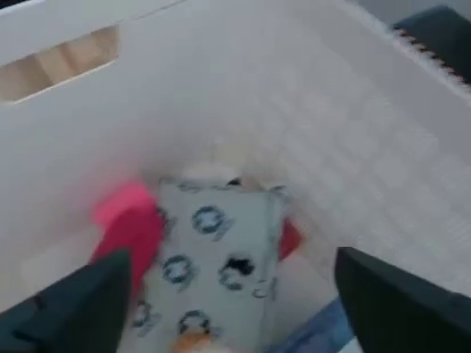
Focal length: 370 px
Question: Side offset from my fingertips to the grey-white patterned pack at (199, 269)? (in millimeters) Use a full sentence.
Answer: Measured left/right from the fingertips, the grey-white patterned pack at (199, 269) sits 18 millimeters to the left.

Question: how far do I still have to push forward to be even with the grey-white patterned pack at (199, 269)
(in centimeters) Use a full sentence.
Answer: The approach depth from the fingertips to the grey-white patterned pack at (199, 269) is about 16.8 centimeters.

